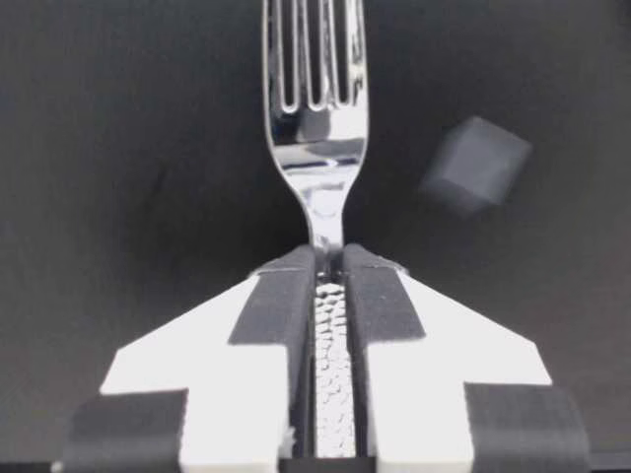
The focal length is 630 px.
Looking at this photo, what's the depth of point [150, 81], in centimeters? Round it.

16 cm

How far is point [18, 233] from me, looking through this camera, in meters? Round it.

0.16 m

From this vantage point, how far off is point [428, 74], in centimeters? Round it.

16 cm

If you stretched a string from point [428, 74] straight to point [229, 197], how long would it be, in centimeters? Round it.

6 cm

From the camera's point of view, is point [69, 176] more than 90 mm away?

Yes

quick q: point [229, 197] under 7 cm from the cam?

No

